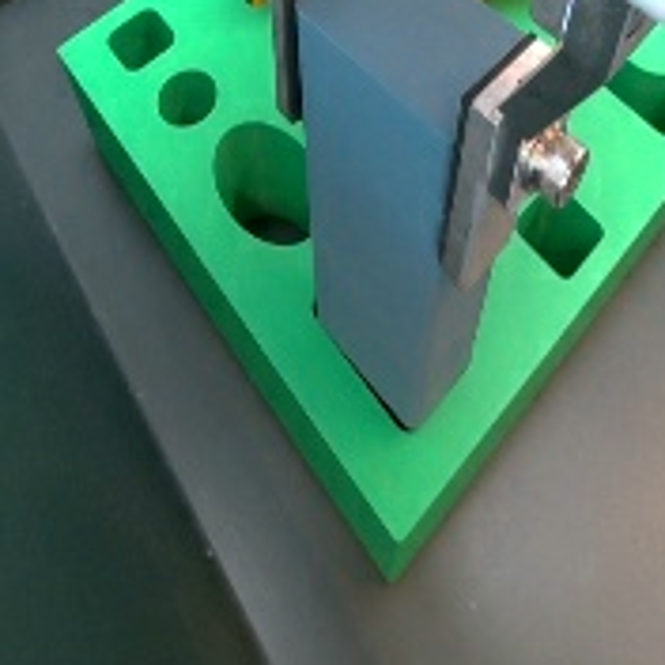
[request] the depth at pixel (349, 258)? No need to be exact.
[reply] 18 centimetres from the camera.
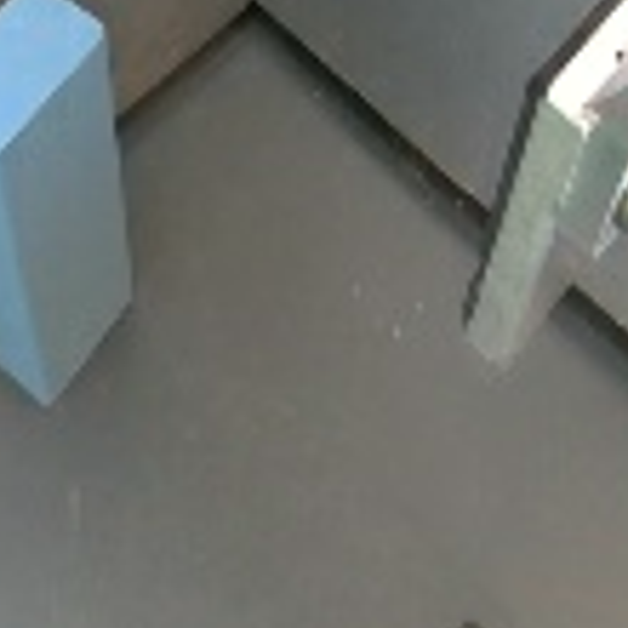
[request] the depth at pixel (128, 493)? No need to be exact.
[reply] 30 centimetres from the camera.
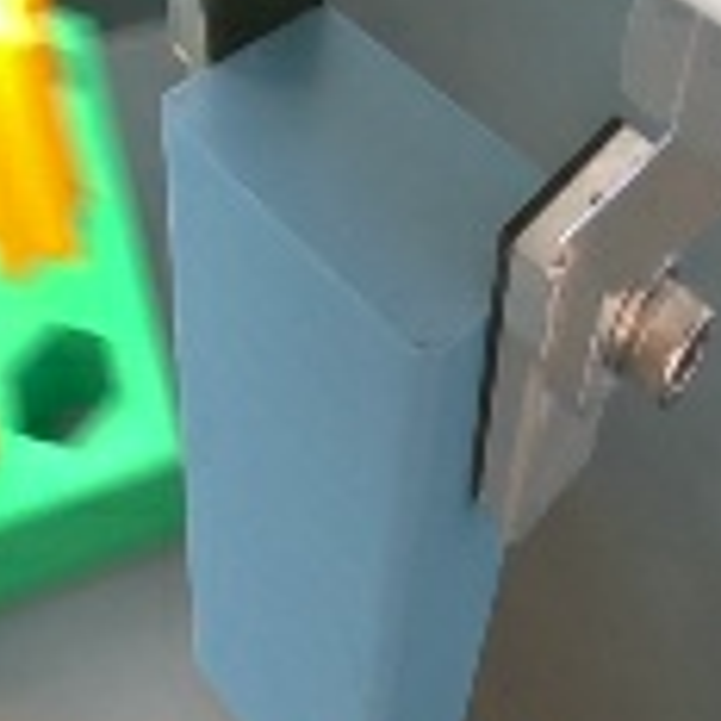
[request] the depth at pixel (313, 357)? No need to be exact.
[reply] 12 centimetres from the camera.
